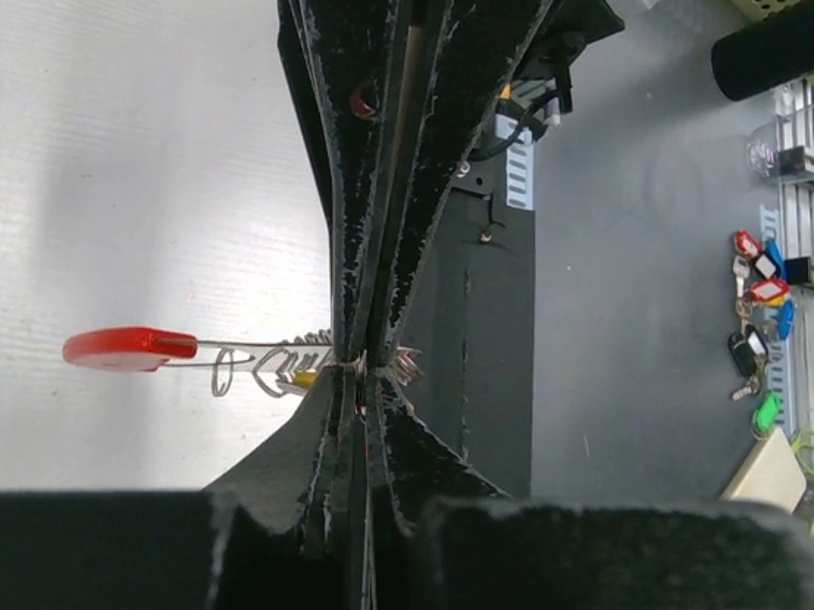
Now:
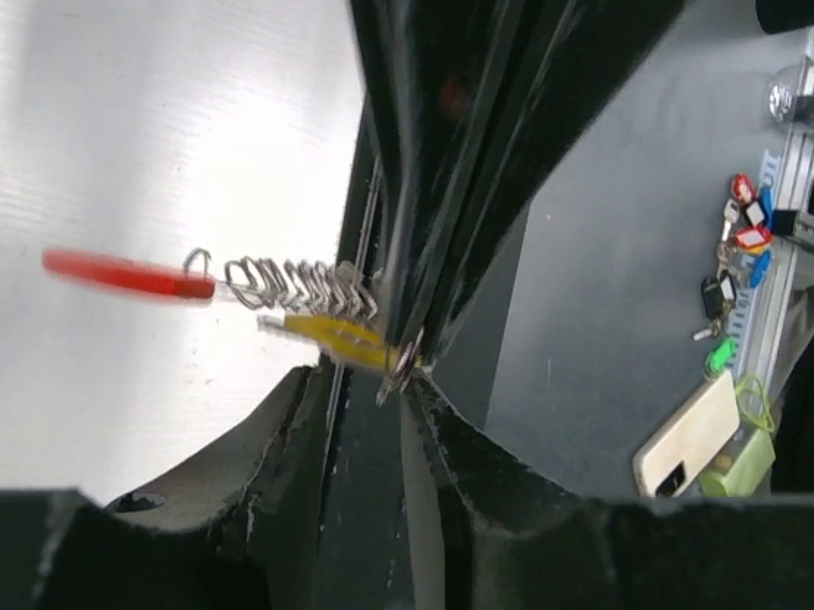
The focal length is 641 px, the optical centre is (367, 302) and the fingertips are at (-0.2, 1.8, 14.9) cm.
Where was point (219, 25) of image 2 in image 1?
[217, 166]
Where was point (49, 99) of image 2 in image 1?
[71, 250]
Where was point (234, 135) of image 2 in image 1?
[240, 260]
